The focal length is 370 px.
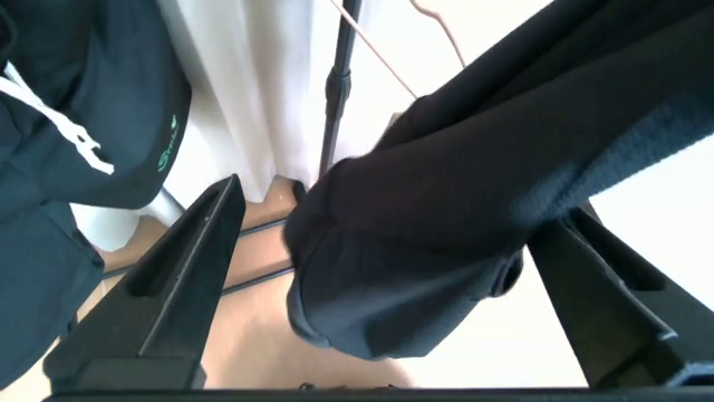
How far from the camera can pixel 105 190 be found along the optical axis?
48.9 centimetres

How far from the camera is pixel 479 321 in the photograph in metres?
1.200

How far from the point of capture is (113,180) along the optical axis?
48.2 centimetres

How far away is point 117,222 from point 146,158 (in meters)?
0.624

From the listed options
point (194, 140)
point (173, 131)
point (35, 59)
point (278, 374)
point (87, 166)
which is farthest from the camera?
point (278, 374)

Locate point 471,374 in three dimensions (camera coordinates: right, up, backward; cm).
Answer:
(36.9, -55.2, -112.9)

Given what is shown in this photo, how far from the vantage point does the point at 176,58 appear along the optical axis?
0.572 m

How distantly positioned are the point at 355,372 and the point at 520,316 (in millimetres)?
595

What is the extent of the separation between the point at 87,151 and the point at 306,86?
16.57 inches

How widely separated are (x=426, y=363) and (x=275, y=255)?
1.922 ft

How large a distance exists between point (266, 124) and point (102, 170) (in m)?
0.529

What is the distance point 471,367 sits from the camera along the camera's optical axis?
1.137m

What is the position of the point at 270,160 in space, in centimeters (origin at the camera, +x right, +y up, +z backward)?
(-25.3, 11.7, -110.7)

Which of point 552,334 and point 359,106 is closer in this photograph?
point 359,106

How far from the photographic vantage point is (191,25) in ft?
1.693

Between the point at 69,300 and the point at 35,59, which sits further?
the point at 69,300

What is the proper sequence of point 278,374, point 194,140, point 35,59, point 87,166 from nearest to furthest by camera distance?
1. point 35,59
2. point 87,166
3. point 194,140
4. point 278,374

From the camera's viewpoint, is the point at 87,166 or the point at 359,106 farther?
the point at 359,106

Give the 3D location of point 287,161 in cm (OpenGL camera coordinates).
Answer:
(-20.3, 11.4, -111.3)

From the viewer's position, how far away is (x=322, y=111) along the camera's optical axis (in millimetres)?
843

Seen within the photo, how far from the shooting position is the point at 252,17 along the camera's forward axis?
0.637m

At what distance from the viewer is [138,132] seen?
514 millimetres

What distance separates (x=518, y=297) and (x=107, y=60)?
4.251 ft
